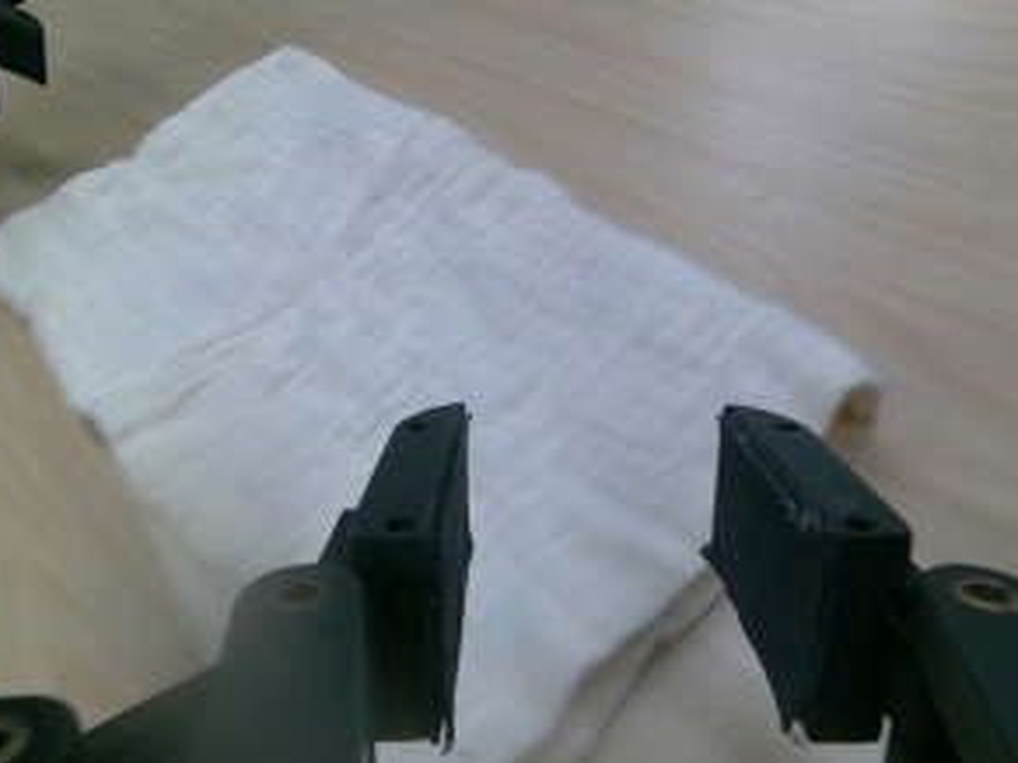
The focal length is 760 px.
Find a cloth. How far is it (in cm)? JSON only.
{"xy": [365, 330], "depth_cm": 21.6}
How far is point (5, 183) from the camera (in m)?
0.33
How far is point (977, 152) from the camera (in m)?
0.20
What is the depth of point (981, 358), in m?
0.16
